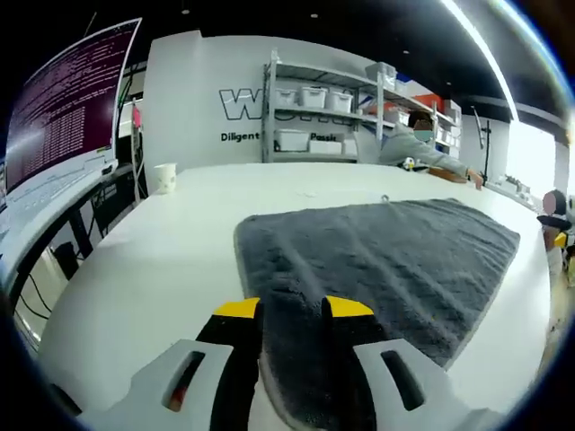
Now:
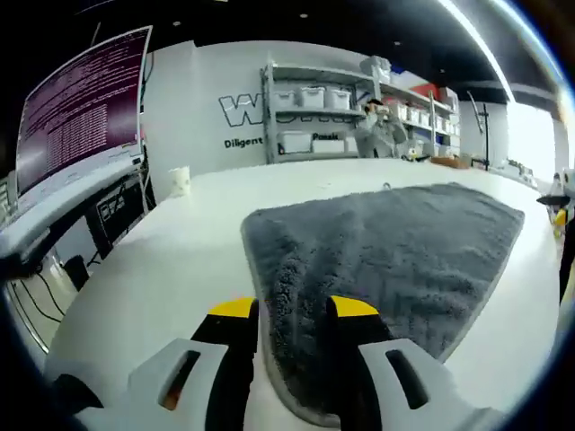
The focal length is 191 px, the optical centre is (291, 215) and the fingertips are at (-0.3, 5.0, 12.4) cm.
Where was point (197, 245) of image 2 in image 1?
[183, 250]
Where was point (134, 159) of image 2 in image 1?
[106, 167]
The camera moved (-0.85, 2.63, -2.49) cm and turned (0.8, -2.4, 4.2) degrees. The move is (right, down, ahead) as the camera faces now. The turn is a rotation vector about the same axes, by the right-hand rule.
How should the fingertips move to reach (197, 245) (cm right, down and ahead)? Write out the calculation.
Match in image 1: (183, 250)
Lens distortion: too large to triangulate
Depth by eye ~ 23.9 cm
Right of the camera ~ -13.0 cm
Down from the camera ~ 4.2 cm
Offset = (right, down, depth) - fingertips = (-13.0, 4.2, 23.9) - (-0.3, 5.0, 12.4) = (-12.7, -0.8, 11.5) cm
Is that point where the fingertips would close? no
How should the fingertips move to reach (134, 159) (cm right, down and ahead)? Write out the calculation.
Match in image 1: (106, 167)
Lens distortion: too large to triangulate
Depth by eye ~ 15.7 cm
Right of the camera ~ -18.0 cm
Down from the camera ~ -6.4 cm
Offset = (right, down, depth) - fingertips = (-18.0, -6.4, 15.7) - (-0.3, 5.0, 12.4) = (-17.7, -11.4, 3.3) cm
Is that point where the fingertips would close? no
